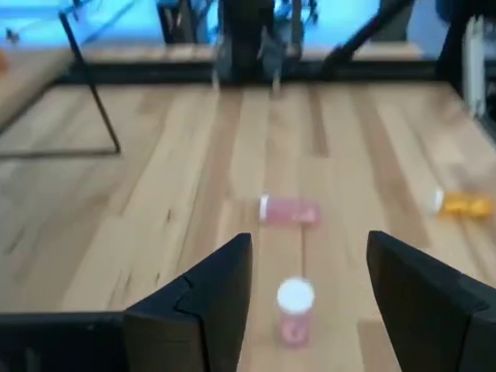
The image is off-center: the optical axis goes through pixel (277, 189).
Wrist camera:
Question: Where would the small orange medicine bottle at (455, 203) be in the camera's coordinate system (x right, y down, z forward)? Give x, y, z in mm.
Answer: (194, 15, 366)

